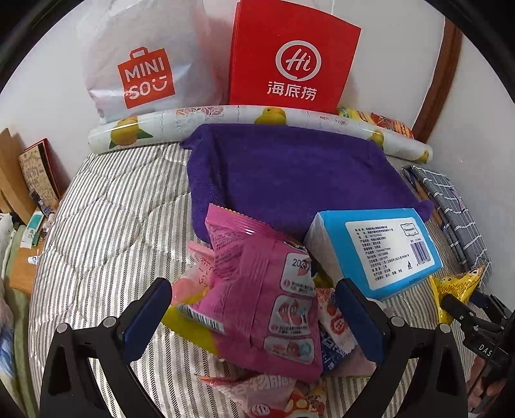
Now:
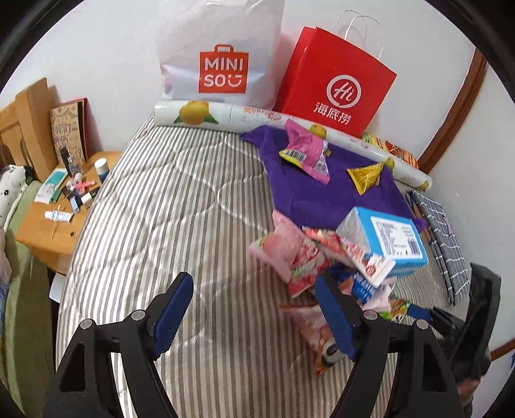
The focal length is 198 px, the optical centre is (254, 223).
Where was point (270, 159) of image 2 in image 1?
[198, 166]
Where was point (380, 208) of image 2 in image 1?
[371, 197]
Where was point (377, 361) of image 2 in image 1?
on the gripper
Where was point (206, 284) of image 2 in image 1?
hidden
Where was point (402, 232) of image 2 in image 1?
[401, 233]
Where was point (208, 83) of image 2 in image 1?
[133, 95]
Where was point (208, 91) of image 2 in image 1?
[136, 104]
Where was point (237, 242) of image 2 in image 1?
hidden
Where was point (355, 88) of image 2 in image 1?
[312, 54]
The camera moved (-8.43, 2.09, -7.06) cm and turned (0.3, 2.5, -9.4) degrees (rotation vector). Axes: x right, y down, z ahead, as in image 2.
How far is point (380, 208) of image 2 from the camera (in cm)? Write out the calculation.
Match in image 1: (371, 197)
Lens distortion: too large to triangulate
Depth: about 35.4 cm
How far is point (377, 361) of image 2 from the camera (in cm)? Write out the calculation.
Match in image 1: it moves with the camera, so can't triangulate
Depth: about 4.5 cm
